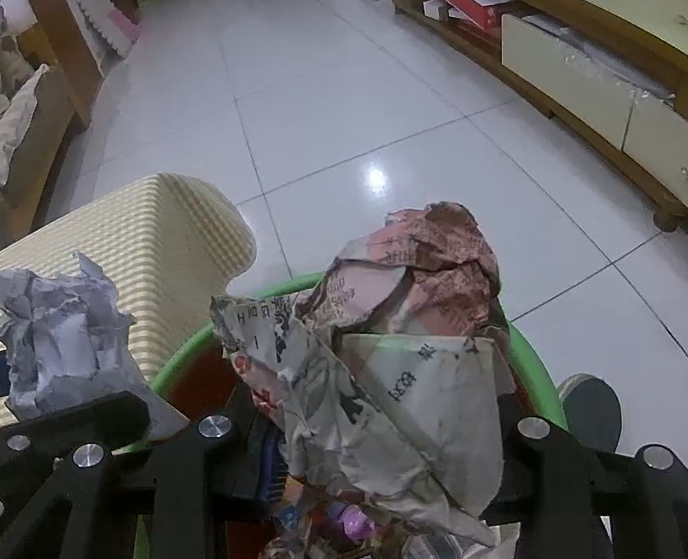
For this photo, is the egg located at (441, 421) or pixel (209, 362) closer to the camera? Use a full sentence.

This image doesn't seem to have an egg in it.

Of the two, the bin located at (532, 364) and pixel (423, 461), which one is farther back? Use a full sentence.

Of the bin located at (532, 364) and pixel (423, 461), the one farther from the camera is the bin located at (532, 364).

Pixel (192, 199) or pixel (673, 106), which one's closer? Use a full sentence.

Weighing pixel (673, 106) against pixel (192, 199) for camera distance, the nearer is pixel (192, 199).

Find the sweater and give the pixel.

I don't see any sweater in this image.

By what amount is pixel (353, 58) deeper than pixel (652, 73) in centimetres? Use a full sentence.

Pixel (353, 58) is farther from the camera than pixel (652, 73) by 84.5 centimeters.

